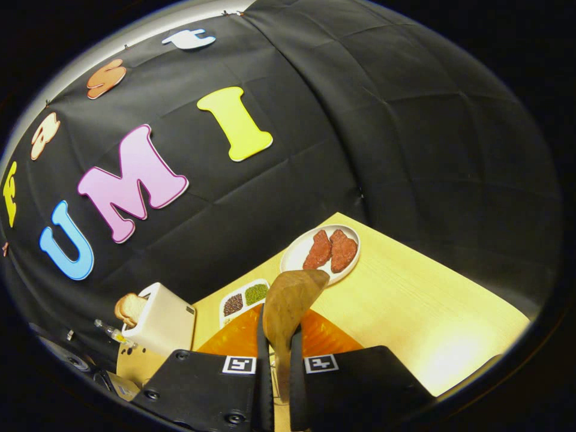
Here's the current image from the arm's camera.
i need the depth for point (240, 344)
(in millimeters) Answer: About 75 millimeters from the camera.
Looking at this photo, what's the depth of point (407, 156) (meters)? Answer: 0.596 meters or so.
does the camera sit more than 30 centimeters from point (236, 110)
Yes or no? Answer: yes
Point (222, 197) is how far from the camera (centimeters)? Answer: 62.8 centimeters.
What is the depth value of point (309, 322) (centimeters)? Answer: The depth is 10.3 centimeters.
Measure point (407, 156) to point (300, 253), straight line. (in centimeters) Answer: My estimate is 57.2 centimeters.
